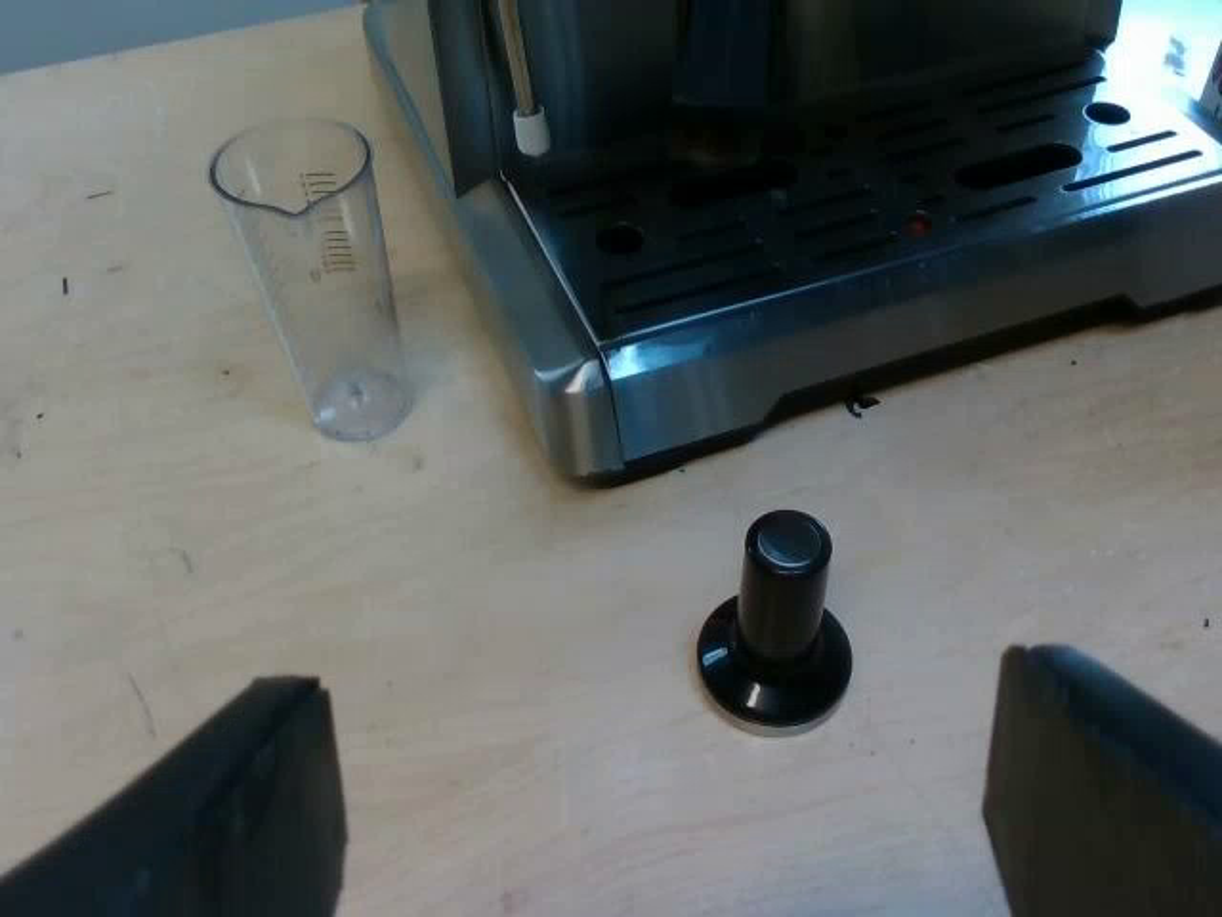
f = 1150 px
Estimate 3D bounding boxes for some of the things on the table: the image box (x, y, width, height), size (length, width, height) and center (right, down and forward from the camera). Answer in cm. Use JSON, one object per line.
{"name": "black coffee tamper", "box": [697, 510, 155, 226], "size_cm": [4.7, 3.6, 6.9], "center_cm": [5.1, 5.1, 34.7]}

